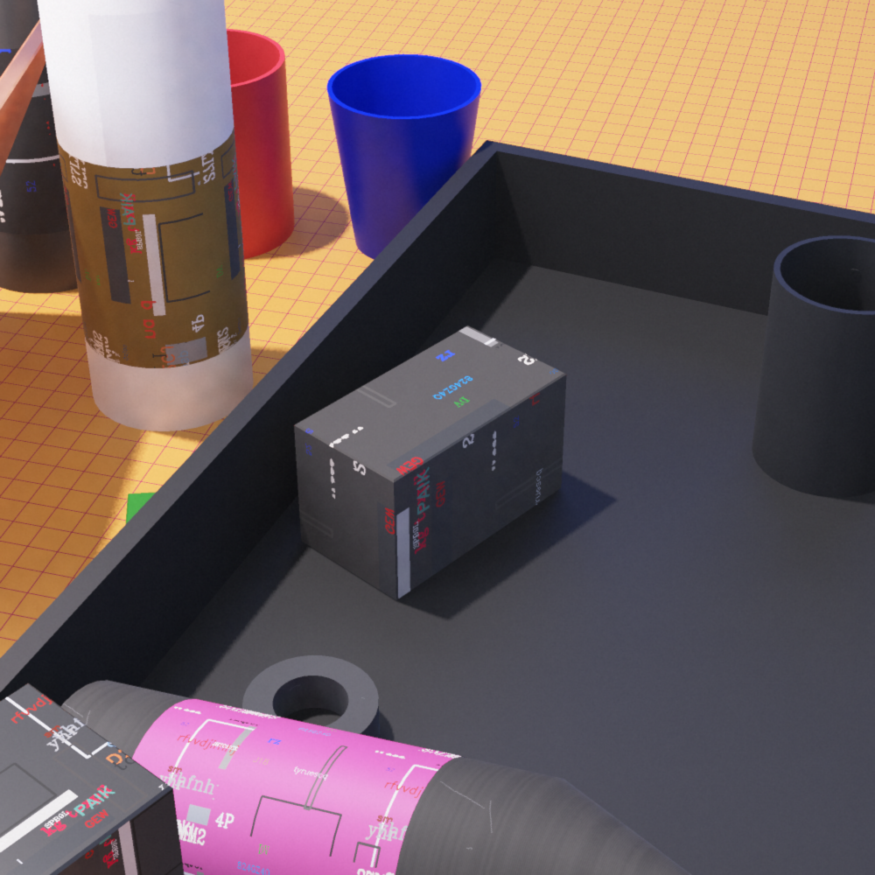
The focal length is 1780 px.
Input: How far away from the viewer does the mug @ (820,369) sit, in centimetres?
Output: 85.2 cm
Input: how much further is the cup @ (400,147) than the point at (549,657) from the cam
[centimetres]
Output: 23.3 cm
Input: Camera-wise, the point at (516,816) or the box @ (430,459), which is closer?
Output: the point at (516,816)
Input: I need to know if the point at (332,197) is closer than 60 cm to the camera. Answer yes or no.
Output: no
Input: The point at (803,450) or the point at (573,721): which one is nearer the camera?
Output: the point at (573,721)
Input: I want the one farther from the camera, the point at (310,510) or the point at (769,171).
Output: the point at (769,171)
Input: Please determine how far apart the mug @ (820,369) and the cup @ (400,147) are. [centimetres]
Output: 30.3 cm
